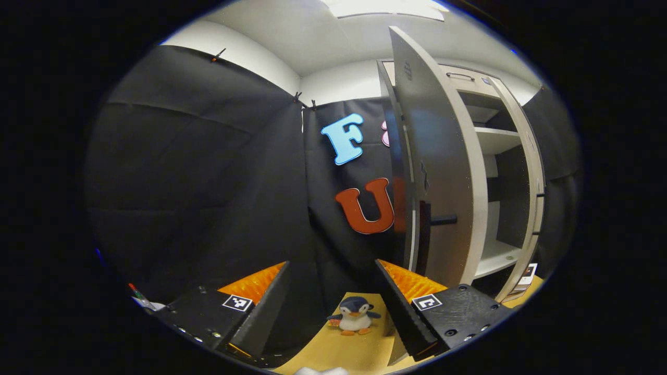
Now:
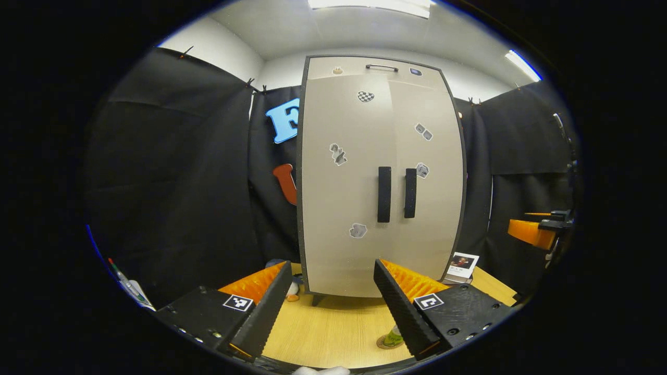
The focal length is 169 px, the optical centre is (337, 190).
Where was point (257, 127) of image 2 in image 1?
[313, 147]
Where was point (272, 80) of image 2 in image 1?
[319, 96]
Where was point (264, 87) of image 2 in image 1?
[314, 102]
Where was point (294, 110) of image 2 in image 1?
[353, 127]
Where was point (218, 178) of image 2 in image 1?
[274, 205]
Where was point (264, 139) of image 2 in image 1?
[322, 161]
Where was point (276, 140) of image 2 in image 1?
[337, 161]
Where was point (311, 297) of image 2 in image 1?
[386, 331]
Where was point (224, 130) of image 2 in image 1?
[277, 150]
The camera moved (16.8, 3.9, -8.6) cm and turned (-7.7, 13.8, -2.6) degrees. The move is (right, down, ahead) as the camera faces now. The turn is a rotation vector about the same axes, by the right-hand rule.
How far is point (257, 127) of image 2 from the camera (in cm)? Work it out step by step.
In image 1: (313, 147)
Lens distortion: too large to triangulate
Estimated depth ~ 90.3 cm
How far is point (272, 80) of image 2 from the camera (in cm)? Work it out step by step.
In image 1: (319, 96)
Lens distortion: too large to triangulate
Estimated depth ~ 96.7 cm
